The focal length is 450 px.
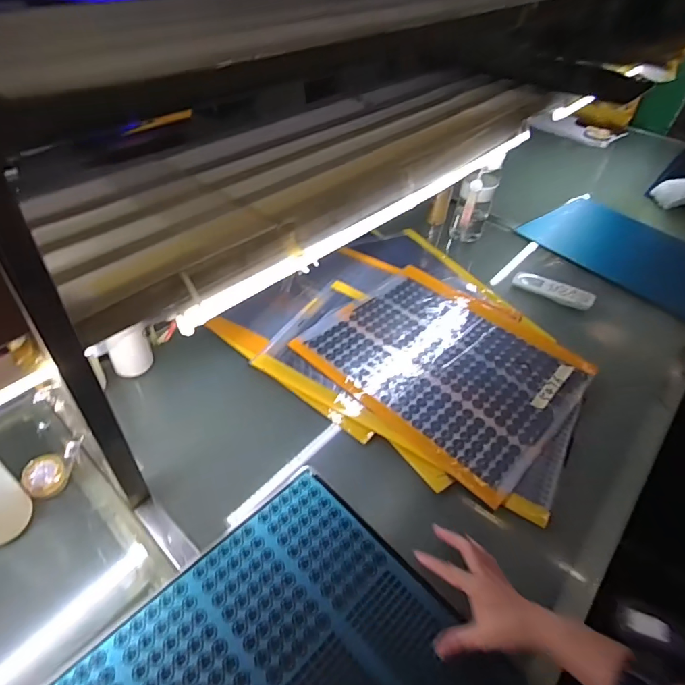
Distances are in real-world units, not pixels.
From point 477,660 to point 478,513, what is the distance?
173 mm

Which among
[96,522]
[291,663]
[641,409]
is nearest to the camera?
[291,663]

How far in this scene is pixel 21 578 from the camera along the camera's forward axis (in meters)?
0.579

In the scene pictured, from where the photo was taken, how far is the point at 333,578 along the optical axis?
0.567 metres

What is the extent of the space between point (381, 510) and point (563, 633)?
0.794 ft

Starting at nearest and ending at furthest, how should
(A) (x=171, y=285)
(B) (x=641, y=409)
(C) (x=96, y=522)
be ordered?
(A) (x=171, y=285) → (C) (x=96, y=522) → (B) (x=641, y=409)

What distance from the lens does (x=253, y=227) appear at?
0.549 meters

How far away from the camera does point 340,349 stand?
0.833 metres

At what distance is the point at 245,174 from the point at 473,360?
0.515 meters

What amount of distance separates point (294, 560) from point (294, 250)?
1.296ft

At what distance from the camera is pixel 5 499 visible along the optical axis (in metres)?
0.521

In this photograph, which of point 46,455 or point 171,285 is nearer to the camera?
point 171,285

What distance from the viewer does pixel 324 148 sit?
0.749 metres

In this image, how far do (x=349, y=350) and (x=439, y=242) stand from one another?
607 mm

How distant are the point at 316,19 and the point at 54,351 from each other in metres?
0.696

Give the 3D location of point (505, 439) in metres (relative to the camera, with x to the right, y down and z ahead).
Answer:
(0.257, 0.154, 0.739)

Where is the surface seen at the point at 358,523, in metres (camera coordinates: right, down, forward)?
(0.020, 0.247, 0.622)

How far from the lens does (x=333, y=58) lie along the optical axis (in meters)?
1.386

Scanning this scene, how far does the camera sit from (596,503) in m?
0.680

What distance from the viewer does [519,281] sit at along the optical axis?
1.067 m

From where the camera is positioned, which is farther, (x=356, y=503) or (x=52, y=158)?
(x=52, y=158)

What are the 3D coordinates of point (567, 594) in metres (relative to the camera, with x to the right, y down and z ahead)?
(0.285, 0.322, 0.600)

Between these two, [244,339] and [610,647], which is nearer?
[610,647]
